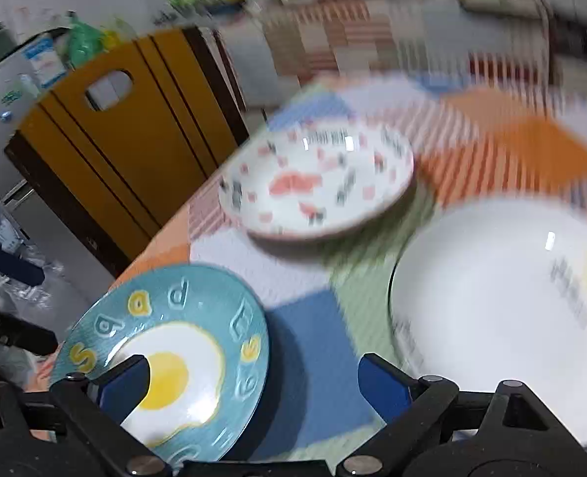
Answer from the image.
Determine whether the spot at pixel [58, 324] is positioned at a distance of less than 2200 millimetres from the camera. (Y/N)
Y.

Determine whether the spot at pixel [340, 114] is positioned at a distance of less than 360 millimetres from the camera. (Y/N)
N.

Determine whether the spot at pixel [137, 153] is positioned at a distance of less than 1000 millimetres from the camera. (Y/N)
Y.

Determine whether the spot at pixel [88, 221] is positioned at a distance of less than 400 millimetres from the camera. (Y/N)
N.

